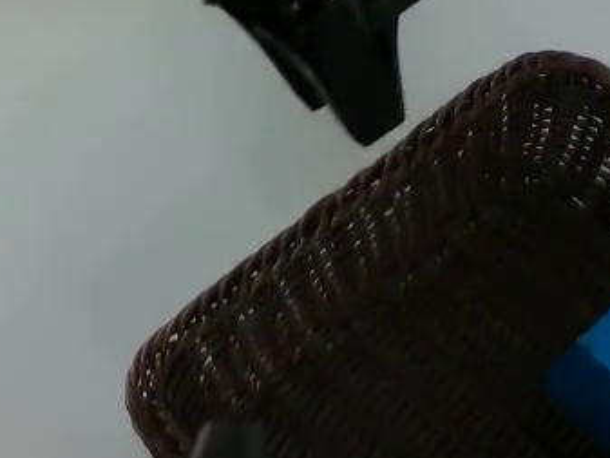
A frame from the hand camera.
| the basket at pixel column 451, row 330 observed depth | 52.6 cm |
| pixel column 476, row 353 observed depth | 52.0 cm |
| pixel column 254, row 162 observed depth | 58.4 cm |
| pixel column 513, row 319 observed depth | 53.2 cm |
